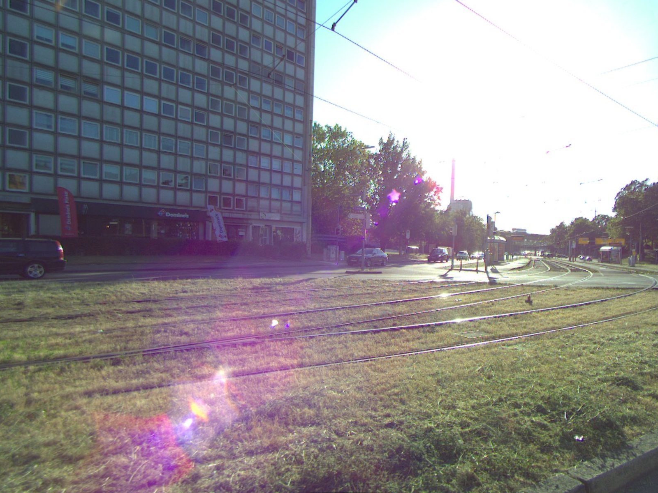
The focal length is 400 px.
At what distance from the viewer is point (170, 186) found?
3632 centimetres

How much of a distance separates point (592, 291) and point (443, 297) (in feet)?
21.2

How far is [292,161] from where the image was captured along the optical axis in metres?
45.8

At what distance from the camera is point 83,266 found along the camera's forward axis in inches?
780

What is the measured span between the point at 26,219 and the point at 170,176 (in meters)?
10.9

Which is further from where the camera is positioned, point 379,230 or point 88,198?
point 379,230

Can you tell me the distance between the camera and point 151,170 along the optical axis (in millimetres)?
35239

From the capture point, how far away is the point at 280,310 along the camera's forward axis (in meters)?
8.39

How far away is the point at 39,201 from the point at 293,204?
23252 mm

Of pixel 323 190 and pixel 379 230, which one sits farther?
pixel 323 190

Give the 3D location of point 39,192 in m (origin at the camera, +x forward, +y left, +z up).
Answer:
(30.00, 20.65, 3.70)

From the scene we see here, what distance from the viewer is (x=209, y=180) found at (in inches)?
1528

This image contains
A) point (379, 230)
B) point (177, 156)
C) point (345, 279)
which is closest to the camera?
point (345, 279)

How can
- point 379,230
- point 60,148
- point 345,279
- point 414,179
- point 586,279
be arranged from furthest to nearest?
point 414,179 → point 379,230 → point 60,148 → point 586,279 → point 345,279

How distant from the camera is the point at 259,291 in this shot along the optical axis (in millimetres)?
11404

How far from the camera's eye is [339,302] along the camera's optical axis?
9745 millimetres

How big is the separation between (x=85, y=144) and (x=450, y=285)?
3018 cm

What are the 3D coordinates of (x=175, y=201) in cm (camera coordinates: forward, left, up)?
(3673, 1359, 388)

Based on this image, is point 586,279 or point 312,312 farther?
point 586,279

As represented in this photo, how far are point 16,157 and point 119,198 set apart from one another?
22.5 ft

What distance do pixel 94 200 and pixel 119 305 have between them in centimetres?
2797

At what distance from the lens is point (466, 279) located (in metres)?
17.0

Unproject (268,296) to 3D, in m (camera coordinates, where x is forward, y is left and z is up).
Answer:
(10.01, 1.48, -1.19)
